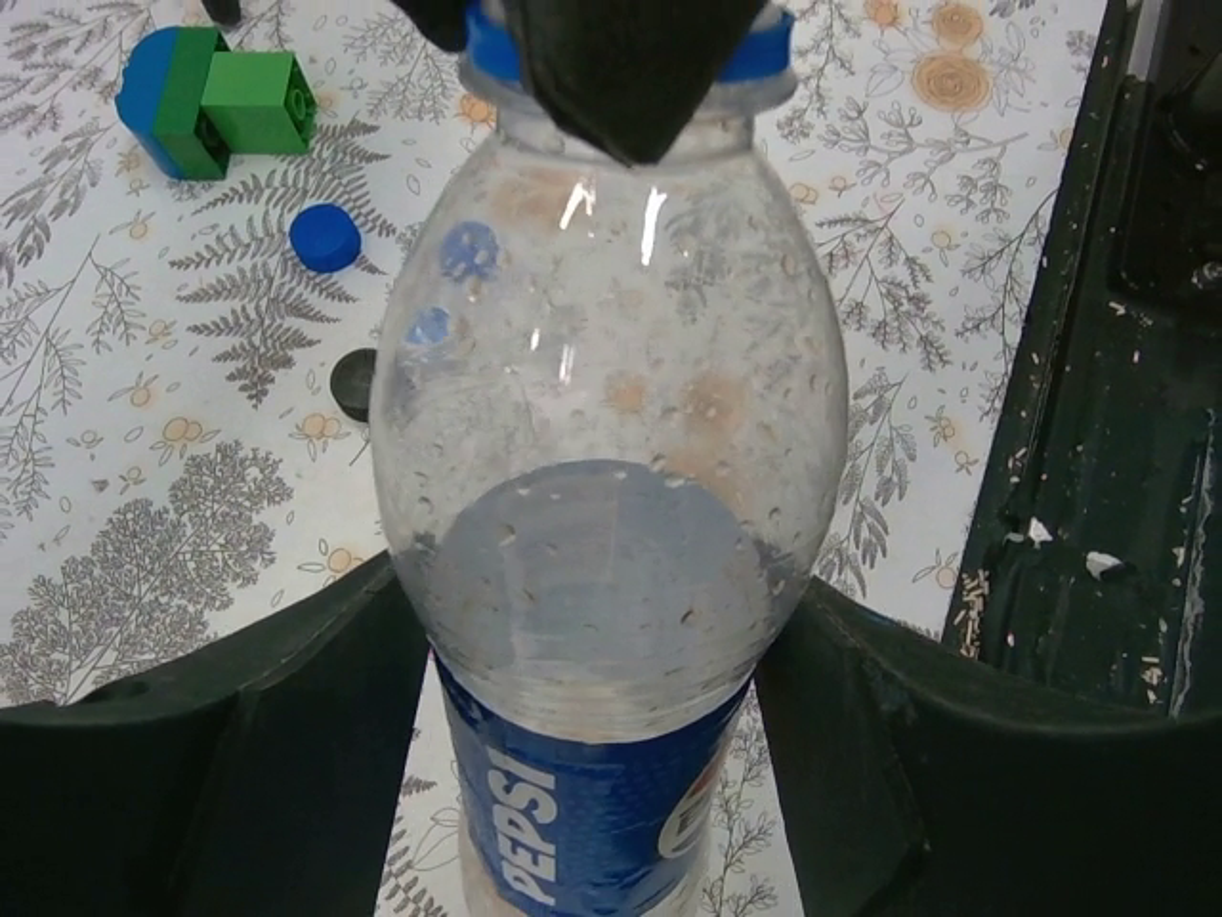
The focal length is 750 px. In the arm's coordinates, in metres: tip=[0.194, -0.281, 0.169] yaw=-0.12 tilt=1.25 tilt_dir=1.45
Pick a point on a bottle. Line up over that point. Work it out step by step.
Bottle: pixel (608, 419)
Where the gripper would land: (589, 556)
Error right in the image ≈ 0.003 m
Error up in the image ≈ -0.006 m (measured parallel to the ground, though from here the point appears above the landing spot)
Image right, in the arm's axes = (cos(yaw), sin(yaw)) = (cos(-0.12), sin(-0.12)) = (0.993, -0.120)
Image up, in the arm's axes = (-sin(yaw), cos(yaw)) = (0.120, 0.993)
Move = error right * image right + error up * image up = 0.003 * (0.993, -0.120) + (-0.006) * (0.120, 0.993) = (0.002, -0.006) m
Target = tip + move = (0.194, -0.281) + (0.002, -0.006) = (0.196, -0.287) m
Length of the move = sqrt(0.002^2 + (-0.006)^2) = 0.006 m
Lined up before the move (within 0.02 m)? 0.006 < 0.02, so yes
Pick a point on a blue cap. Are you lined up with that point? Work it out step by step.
Blue cap: pixel (325, 237)
Where the gripper would land: (589, 556)
Error right in the image ≈ -0.122 m
Error up in the image ≈ 0.181 m
Image right, in the arm's axes = (cos(yaw), sin(yaw)) = (cos(-0.12), sin(-0.12)) = (0.993, -0.120)
Image up, in the arm's axes = (-sin(yaw), cos(yaw)) = (0.120, 0.993)
Move = error right * image right + error up * image up = -0.122 * (0.993, -0.120) + 0.181 * (0.120, 0.993) = (-0.099, 0.194) m
Target = tip + move = (0.194, -0.281) + (-0.099, 0.194) = (0.095, -0.087) m
Length of the move = sqrt((-0.099)^2 + 0.194^2) = 0.218 m
Lined up (within 0.02 m)? 0.218 >= 0.02, so no
